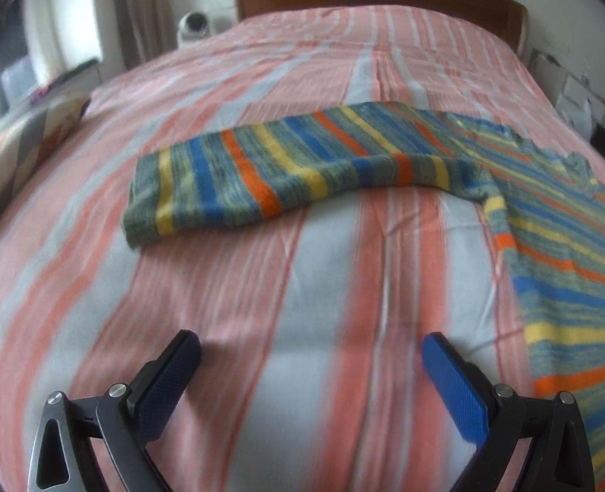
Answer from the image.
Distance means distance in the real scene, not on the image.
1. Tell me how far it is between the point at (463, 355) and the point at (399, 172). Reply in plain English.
Straight line: 11.4 cm.
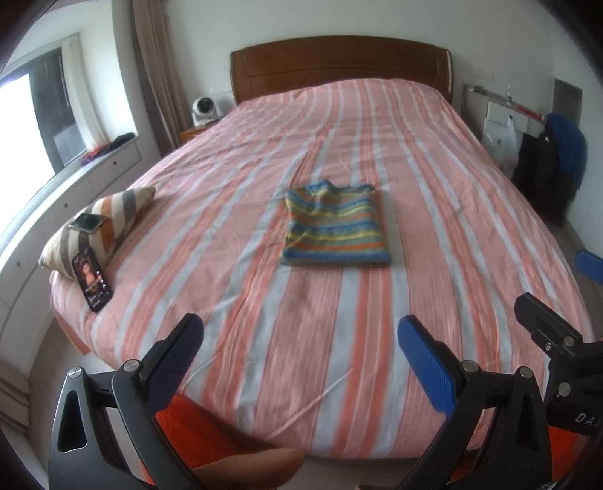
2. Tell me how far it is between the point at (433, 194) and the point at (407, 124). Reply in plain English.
Straight line: 71.3 cm.
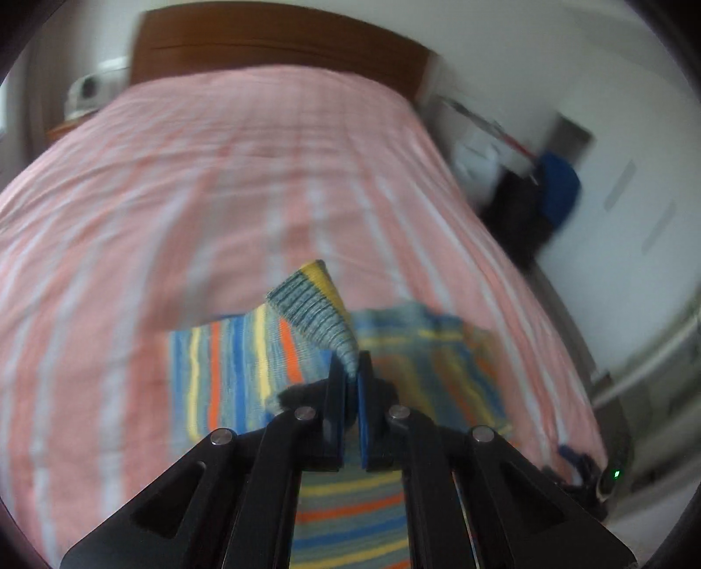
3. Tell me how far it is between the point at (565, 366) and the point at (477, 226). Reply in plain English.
Straight line: 43.4 cm.
